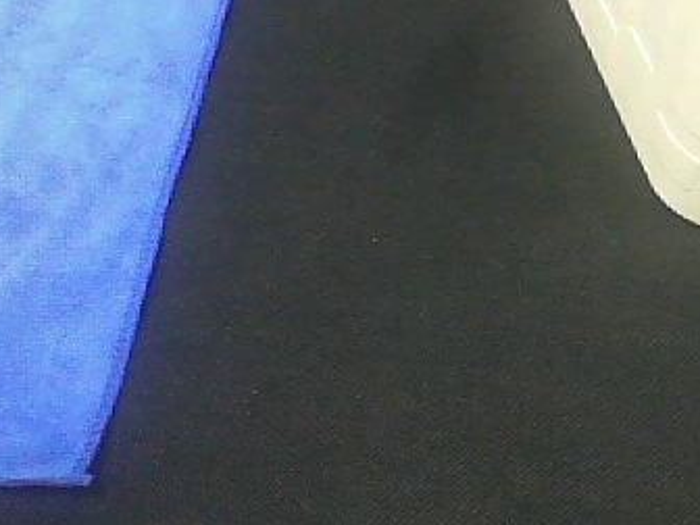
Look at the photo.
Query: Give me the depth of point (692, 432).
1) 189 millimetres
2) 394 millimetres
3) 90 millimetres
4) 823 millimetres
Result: 2)
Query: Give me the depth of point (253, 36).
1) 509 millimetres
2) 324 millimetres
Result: 1)
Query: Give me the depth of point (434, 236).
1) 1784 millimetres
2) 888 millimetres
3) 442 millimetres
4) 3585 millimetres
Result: 3)
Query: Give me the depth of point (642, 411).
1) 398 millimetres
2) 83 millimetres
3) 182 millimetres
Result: 1)
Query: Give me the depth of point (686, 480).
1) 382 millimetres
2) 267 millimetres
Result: 1)
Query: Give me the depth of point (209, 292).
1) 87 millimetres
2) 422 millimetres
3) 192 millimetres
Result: 2)
